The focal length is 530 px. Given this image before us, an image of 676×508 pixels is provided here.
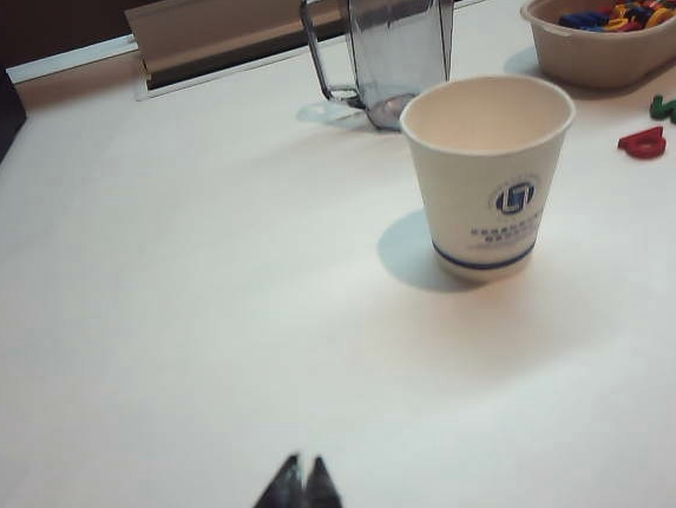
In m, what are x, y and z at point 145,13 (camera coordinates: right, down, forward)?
(-0.206, -0.258, 0.591)

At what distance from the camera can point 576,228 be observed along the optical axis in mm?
298

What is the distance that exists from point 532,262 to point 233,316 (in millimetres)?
165

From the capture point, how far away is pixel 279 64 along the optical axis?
553mm

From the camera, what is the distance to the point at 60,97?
58.0cm

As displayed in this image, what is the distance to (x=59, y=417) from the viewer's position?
0.864ft

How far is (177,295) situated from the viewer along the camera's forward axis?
315mm

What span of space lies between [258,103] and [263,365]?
29.9 cm

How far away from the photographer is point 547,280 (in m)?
0.27

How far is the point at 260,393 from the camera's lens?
0.829ft

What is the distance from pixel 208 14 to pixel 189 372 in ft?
1.55

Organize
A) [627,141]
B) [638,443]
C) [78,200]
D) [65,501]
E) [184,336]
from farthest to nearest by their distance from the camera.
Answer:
[78,200] → [627,141] → [184,336] → [65,501] → [638,443]

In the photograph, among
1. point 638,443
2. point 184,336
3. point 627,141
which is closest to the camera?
point 638,443

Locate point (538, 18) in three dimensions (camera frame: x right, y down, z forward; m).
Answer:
(0.161, -0.189, 0.431)

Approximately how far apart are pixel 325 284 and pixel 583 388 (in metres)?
0.14

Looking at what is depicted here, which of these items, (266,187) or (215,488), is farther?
(266,187)

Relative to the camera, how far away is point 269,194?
1.240 feet

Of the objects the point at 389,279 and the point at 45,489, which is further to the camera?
the point at 389,279

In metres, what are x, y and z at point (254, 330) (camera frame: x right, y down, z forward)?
(-0.044, 0.040, 0.284)

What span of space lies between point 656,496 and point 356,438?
0.11 metres

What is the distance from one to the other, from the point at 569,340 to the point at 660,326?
0.135 feet

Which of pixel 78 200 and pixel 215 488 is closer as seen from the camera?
pixel 215 488

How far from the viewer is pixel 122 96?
0.56 metres
